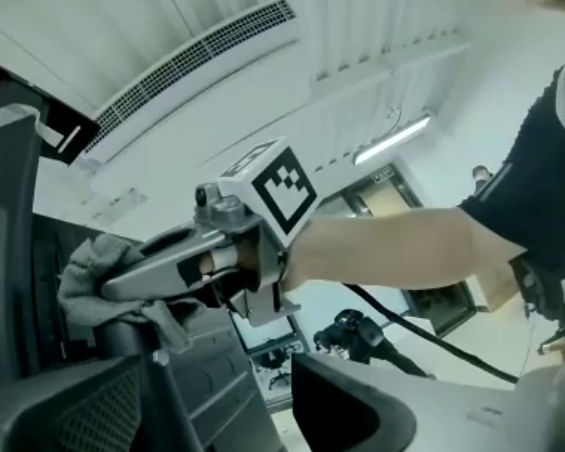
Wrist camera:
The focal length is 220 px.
the point at (312,84) depth estimate: 1.9 m.
estimated depth of the point at (76,70): 0.8 m.
camera depth of the point at (292,97): 1.5 m.
the point at (289,323) depth value: 3.4 m.
the point at (302,54) camera range: 1.2 m.
the point at (52,174) camera depth: 1.1 m.
real distance the point at (302,54) to the point at (289,323): 3.3 m.
